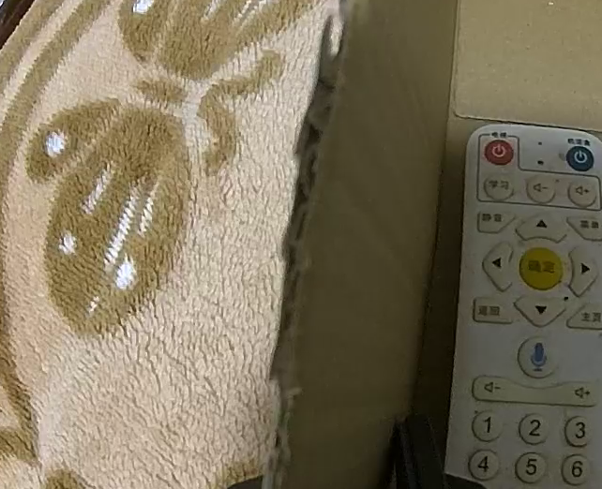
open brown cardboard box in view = Yes.
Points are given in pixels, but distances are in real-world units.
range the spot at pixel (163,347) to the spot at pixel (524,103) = 13.8 centimetres.
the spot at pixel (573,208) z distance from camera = 14.0 centimetres.
